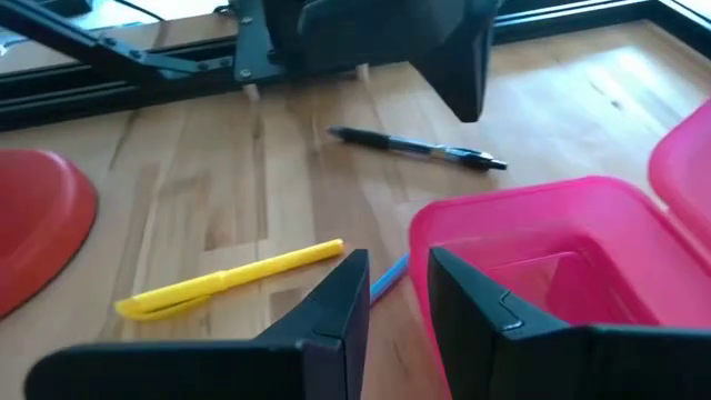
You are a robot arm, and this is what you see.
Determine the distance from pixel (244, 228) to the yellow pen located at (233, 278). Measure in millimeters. Best guess: 43 millimeters.
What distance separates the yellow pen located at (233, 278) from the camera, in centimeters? Somewhere near 22.1 centimeters.
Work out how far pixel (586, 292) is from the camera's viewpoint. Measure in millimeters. Approximately 204 millimeters.
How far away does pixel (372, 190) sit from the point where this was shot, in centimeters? About 26.5 centimeters.
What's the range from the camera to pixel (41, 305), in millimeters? Around 227 millimeters.
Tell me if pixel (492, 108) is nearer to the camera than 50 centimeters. yes
